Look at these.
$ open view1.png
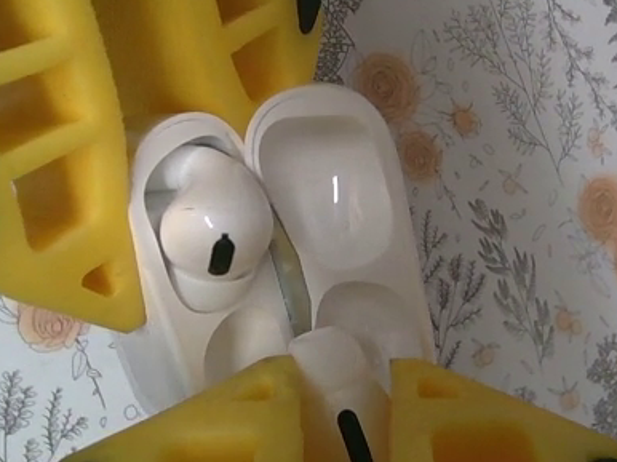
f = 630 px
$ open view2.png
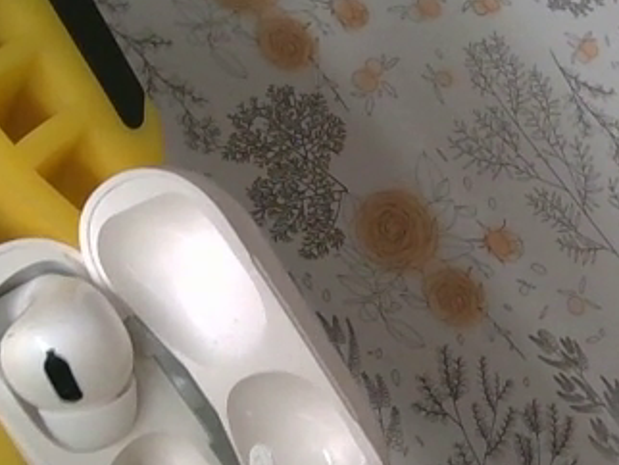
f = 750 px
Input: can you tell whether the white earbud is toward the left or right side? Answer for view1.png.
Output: left
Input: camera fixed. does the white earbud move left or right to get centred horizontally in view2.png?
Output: right
